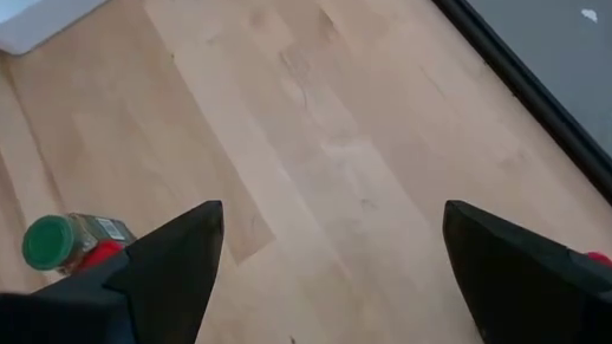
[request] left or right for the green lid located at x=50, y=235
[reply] left
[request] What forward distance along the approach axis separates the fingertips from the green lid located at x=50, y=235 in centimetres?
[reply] 17.0
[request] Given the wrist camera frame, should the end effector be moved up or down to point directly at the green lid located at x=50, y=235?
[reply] down
